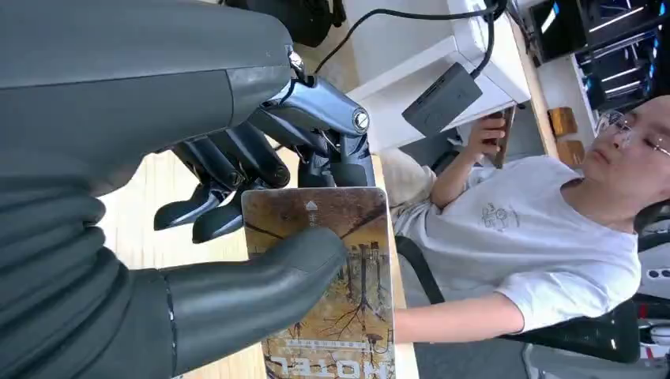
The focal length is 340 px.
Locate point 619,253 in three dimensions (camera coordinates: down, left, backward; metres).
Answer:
(0.105, -0.490, -0.584)

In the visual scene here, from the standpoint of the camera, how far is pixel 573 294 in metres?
0.56

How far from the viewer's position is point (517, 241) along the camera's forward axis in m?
0.66

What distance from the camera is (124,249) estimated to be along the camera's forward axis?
271 millimetres

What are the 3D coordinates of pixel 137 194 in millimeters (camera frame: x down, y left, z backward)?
(2, 167, -290)

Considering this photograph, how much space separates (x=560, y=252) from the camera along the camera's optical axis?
61.7 cm

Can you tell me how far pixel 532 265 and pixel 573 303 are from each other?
0.318 feet

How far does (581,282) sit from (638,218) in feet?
0.50

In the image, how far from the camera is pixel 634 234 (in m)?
0.60

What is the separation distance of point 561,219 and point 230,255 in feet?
2.02

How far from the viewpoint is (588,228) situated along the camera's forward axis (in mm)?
616

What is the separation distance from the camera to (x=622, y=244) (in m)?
0.59

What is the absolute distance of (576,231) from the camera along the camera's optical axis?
62.2cm

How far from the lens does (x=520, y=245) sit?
25.90 inches

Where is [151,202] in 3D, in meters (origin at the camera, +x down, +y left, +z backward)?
(0.009, 0.158, -0.295)

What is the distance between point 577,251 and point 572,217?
0.223 feet
